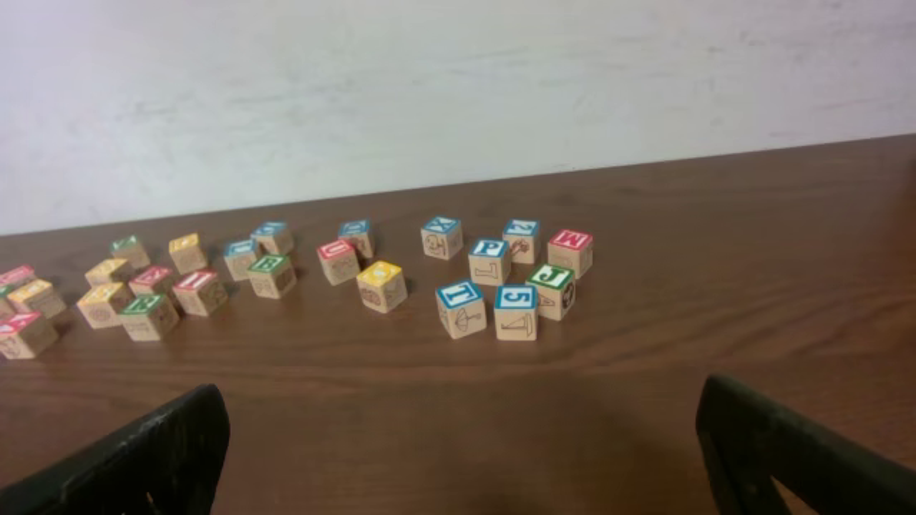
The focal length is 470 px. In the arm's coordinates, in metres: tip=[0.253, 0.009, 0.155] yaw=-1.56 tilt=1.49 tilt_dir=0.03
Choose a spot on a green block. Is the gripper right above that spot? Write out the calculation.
Green block: pixel (551, 276)
Going straight down, the gripper lands: below the picture
Offset right in the picture: about 0.056 m
Offset up in the picture: about 0.243 m
Picture right, in the arm's axes = (cos(yaw), sin(yaw)) = (cos(-1.56), sin(-1.56)) = (0.011, -1.000)
Picture up, in the arm's axes = (-sin(yaw), cos(yaw)) = (1.000, 0.011)
Move = offset right * picture right + offset up * picture up = 0.056 * (0.011, -1.000) + 0.243 * (1.000, 0.011) = (0.244, -0.053) m
Goal = tip + move = (0.253, 0.009) + (0.244, -0.053) = (0.497, -0.044) m
Distance to move = sqrt(0.244^2 + (-0.053)^2) = 0.250 m
Lined up (within 0.02 m)? 0.250 >= 0.02, so no
